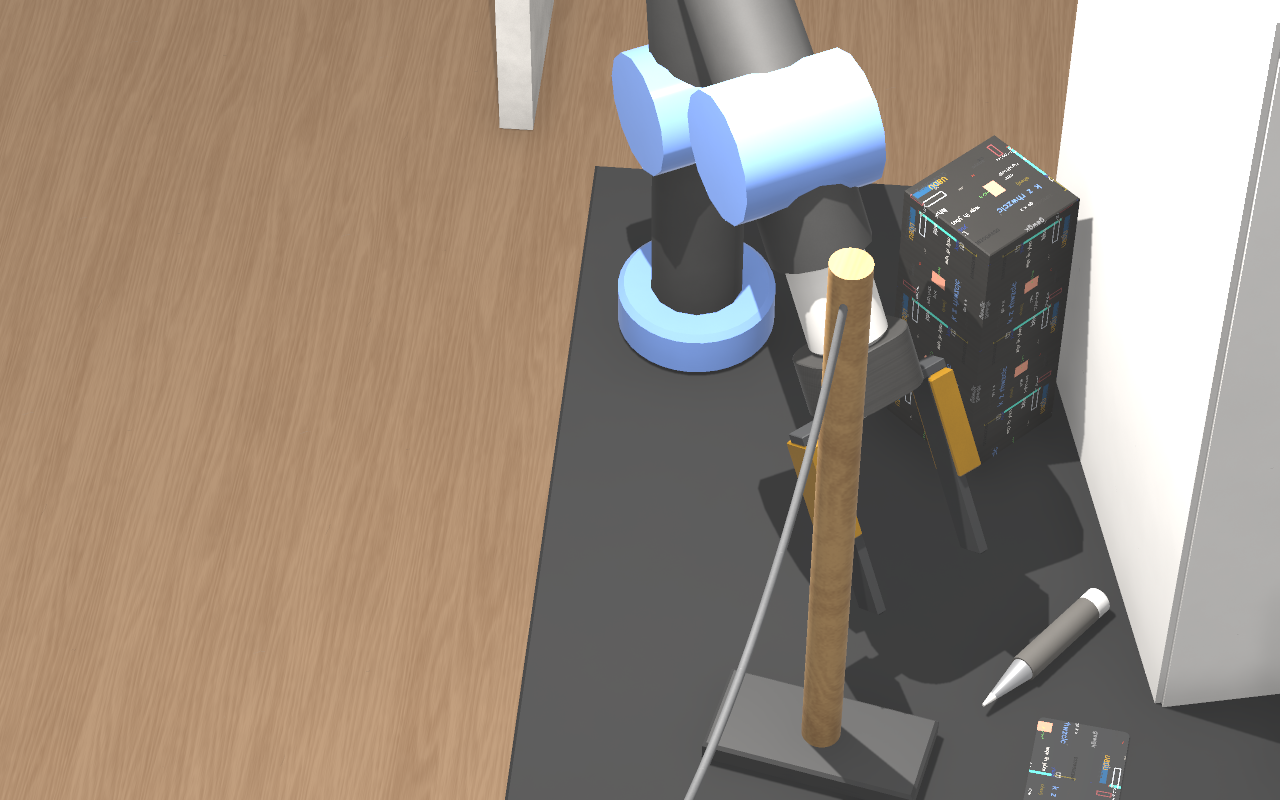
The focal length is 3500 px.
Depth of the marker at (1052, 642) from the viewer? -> 2.09m
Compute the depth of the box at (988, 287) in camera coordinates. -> 2.08m
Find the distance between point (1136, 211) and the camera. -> 2.00m
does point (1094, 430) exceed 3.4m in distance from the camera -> no
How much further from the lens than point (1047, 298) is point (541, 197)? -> 1.14m
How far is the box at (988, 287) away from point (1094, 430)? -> 0.14m
